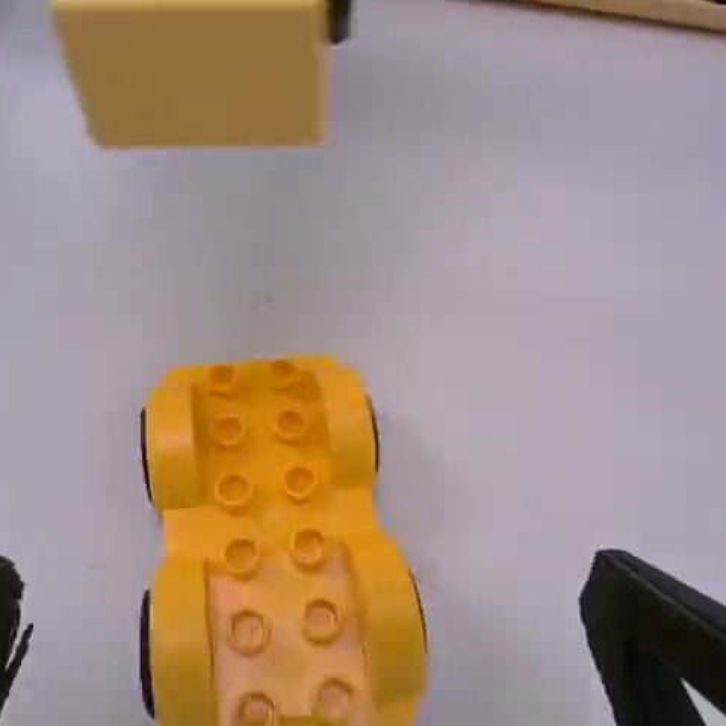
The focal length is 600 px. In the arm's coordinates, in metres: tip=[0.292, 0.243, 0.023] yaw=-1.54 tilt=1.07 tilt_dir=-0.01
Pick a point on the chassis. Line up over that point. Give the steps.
Chassis: at (269, 530)
Going straight down, the gripper lands at: (293, 635)
Offset right in the image ≈ -0.006 m
Offset up in the image ≈ 0.024 m
Image right, in the arm's axes = (cos(yaw), sin(yaw)) = (cos(-1.54), sin(-1.54)) = (0.031, -1.000)
Image up, in the arm's axes = (-sin(yaw), cos(yaw)) = (1.000, 0.031)
Move = offset right * image right + offset up * image up = -0.006 * (0.031, -1.000) + 0.024 * (1.000, 0.031) = (0.024, 0.007) m
Target = tip + move = (0.292, 0.243) + (0.024, 0.007) = (0.316, 0.250) m
Distance to move = sqrt(0.024^2 + 0.007^2) = 0.025 m
Already lined up (within 0.02 m)? 0.025 >= 0.02, so no
